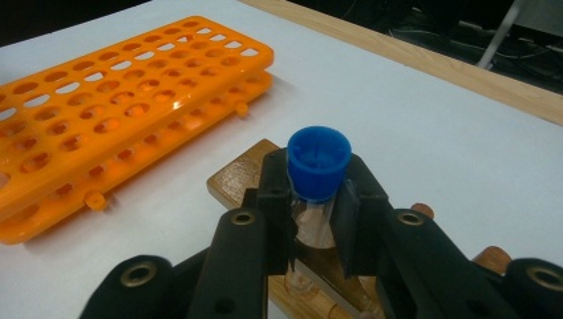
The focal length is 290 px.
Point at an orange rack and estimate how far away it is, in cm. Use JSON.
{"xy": [102, 112], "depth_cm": 20.7}
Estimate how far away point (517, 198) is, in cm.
21.3
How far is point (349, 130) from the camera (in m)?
0.262
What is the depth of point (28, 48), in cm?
36.3
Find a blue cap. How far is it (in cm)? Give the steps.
Pixel: (319, 149)
Edges: (318, 126), (318, 201)
Apparent span = 201 - 126 = 75 px
Actual span ≈ 2.1 cm
Depth = focal length * actual span / apparent span = 290 * 2.1 / 75 = 8.1 cm
